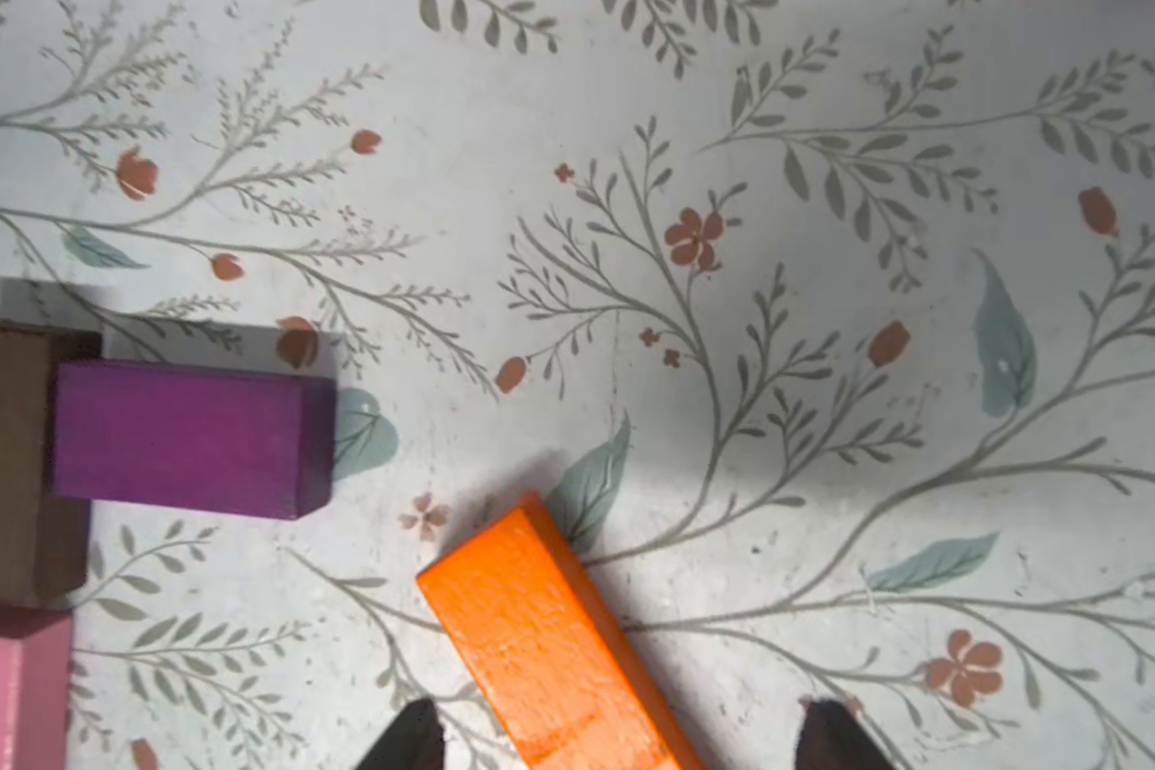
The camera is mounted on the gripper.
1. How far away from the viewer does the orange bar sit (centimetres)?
~14.4 cm
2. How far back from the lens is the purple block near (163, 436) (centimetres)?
~15.2 cm
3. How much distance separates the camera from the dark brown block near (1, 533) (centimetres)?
~15.7 cm
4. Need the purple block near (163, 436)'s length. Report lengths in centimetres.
~6.2 cm
